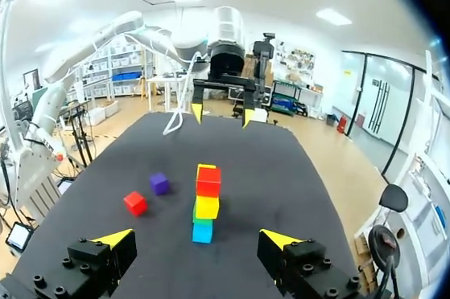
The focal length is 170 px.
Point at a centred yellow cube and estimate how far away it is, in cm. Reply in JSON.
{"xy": [208, 206], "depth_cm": 23.0}
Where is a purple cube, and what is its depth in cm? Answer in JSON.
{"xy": [159, 182], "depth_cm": 33.8}
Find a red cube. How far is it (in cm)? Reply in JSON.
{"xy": [136, 204], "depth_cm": 28.9}
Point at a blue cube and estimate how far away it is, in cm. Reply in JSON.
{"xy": [202, 231], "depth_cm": 25.7}
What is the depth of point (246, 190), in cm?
37.5
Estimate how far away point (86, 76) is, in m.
2.656
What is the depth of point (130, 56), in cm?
328.5
